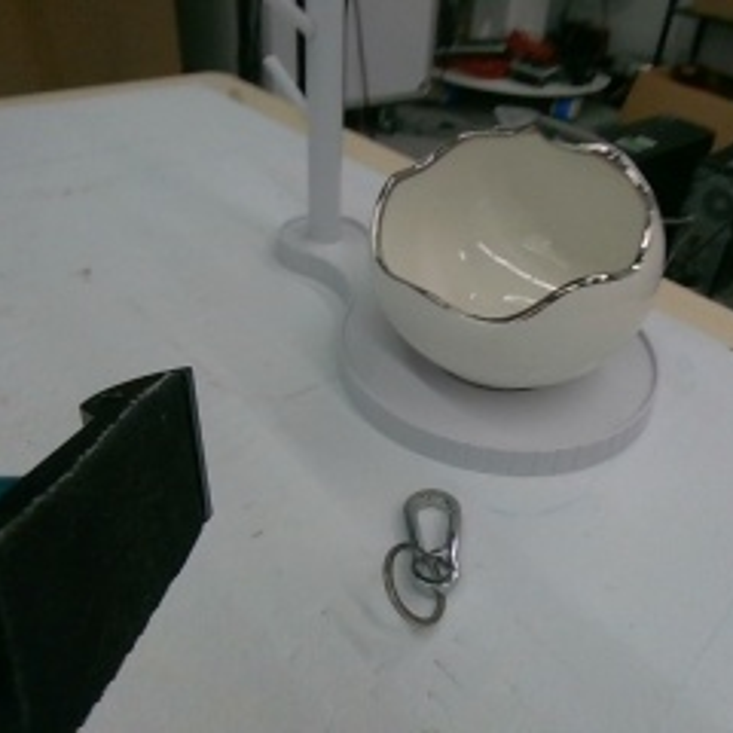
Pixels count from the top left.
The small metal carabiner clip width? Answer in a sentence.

The true width of the small metal carabiner clip is 2.5 cm.

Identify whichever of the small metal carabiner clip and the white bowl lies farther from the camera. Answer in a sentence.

Comparing how far the small metal carabiner clip and the white bowl are from the camera, the farther is the white bowl.

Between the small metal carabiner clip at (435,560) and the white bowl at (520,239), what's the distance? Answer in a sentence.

The vector from the small metal carabiner clip at (435,560) to the white bowl at (520,239) has a length of 17.8 cm.

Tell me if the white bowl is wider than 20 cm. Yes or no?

no

